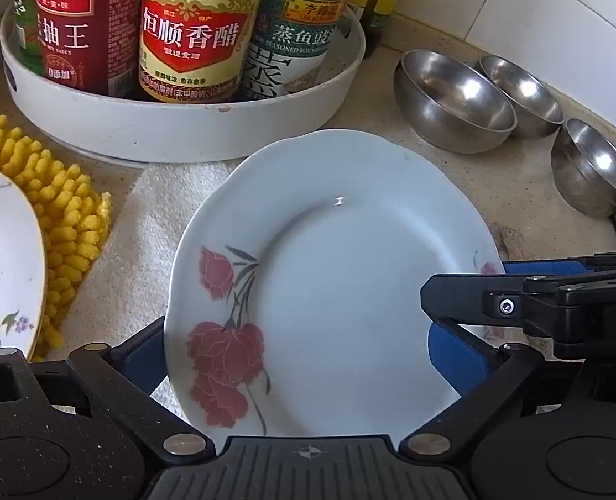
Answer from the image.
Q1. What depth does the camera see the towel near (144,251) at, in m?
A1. 0.205 metres

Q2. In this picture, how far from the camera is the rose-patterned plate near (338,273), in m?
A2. 0.166 metres

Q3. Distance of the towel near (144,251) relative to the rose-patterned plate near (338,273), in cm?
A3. 10.6 centimetres

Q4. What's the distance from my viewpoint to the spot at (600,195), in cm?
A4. 31.8 centimetres

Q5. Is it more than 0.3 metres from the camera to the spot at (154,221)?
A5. no

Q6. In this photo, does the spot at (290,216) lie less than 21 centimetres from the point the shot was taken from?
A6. yes

